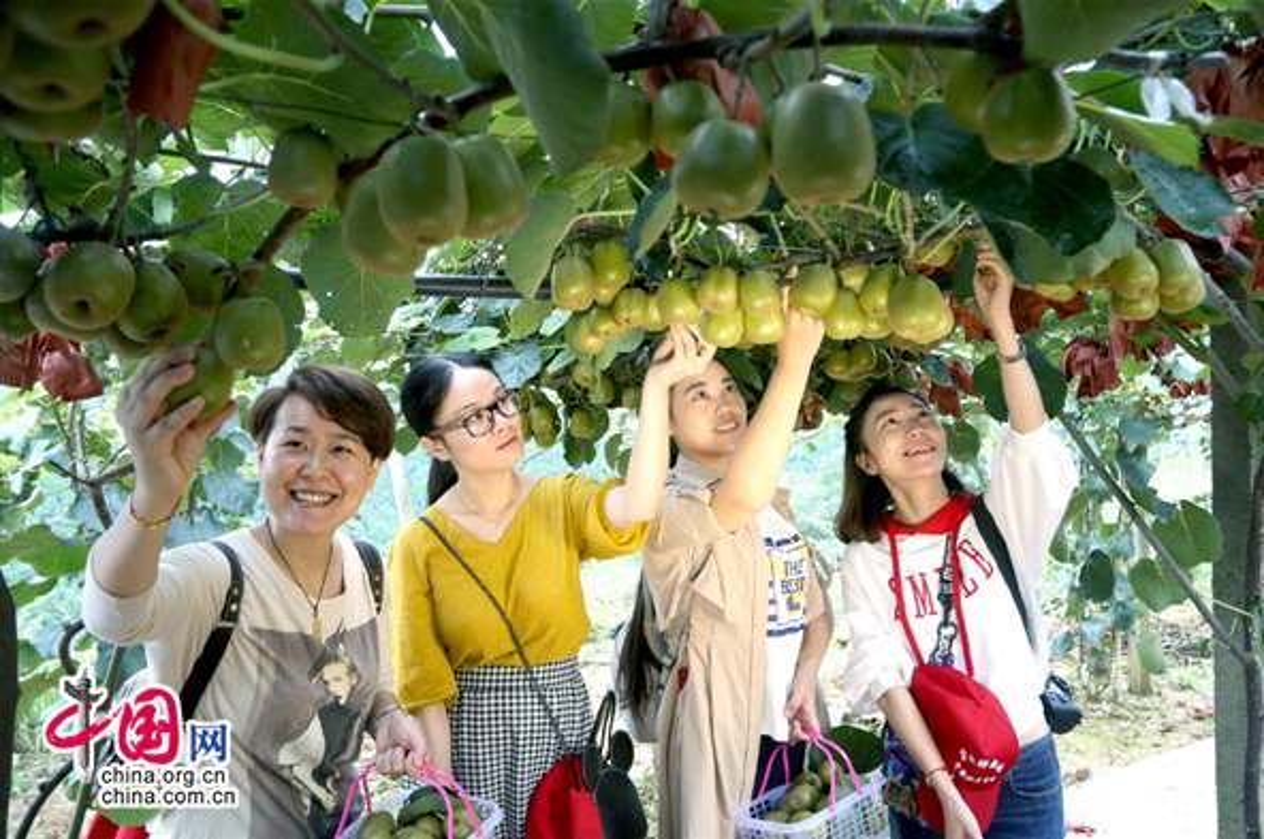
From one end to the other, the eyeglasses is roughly 15cm.
